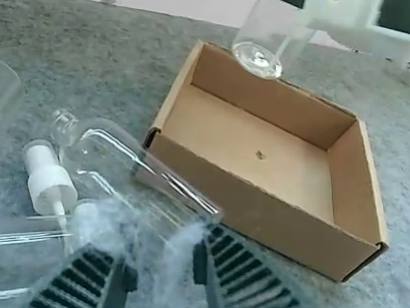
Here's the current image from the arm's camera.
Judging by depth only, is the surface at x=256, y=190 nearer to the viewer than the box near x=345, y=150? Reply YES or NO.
YES
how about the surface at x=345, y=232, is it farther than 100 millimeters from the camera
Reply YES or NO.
YES
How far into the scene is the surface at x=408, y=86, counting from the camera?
66.2 centimeters
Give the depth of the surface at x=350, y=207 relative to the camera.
32.6 centimeters
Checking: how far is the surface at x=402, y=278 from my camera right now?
32.8 centimeters
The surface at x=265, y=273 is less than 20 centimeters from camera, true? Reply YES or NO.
YES
